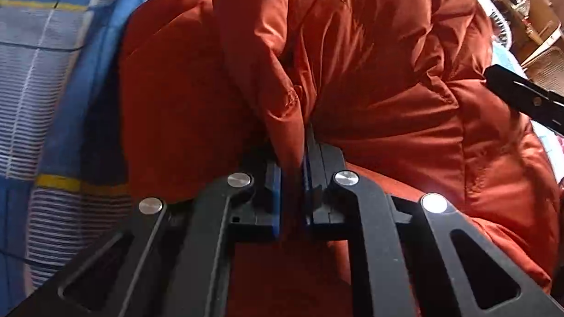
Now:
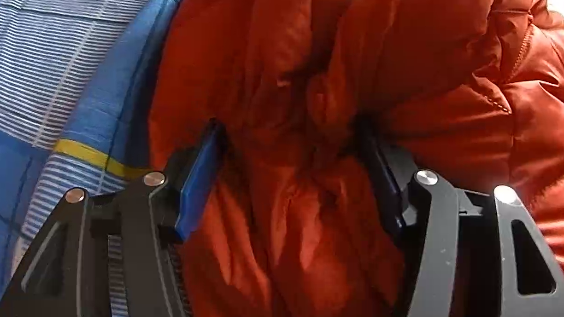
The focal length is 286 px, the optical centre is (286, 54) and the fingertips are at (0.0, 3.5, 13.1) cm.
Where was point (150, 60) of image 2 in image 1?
[101, 90]
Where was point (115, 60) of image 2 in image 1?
[71, 90]
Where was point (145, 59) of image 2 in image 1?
[96, 89]
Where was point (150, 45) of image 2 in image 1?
[99, 74]
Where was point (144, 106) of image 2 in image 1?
[108, 134]
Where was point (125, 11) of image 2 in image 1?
[64, 38]
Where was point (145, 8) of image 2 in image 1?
[85, 34]
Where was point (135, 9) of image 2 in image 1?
[74, 35]
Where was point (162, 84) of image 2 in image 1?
[126, 111]
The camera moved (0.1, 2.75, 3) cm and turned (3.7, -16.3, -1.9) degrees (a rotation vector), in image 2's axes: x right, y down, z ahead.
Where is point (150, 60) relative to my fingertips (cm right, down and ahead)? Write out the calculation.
Same point in image 1: (101, 90)
Lens distortion: too large to triangulate
Estimated depth ~ 15.1 cm
Right of the camera ~ -7.8 cm
Down from the camera ~ 0.4 cm
Offset = (right, down, depth) - fingertips = (-7.8, 0.4, 15.1) - (0.0, 3.5, 13.1) = (-7.8, -3.1, 2.0) cm
Is that point where the fingertips would close? no
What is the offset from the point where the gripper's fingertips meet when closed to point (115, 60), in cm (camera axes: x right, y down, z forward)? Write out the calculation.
Same point in image 1: (71, 90)
Lens distortion: too large to triangulate
Estimated depth ~ 14.1 cm
Right of the camera ~ -9.7 cm
Down from the camera ~ 0.4 cm
Offset = (right, down, depth) - fingertips = (-9.7, 0.4, 14.1) - (0.0, 3.5, 13.1) = (-9.7, -3.1, 1.0) cm
Is that point where the fingertips would close? no
